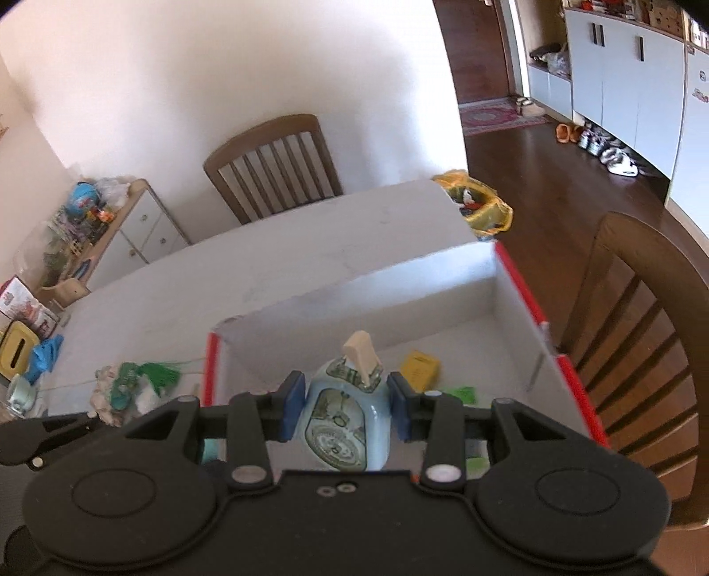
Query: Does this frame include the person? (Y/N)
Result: N
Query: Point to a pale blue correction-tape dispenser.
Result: 344,421
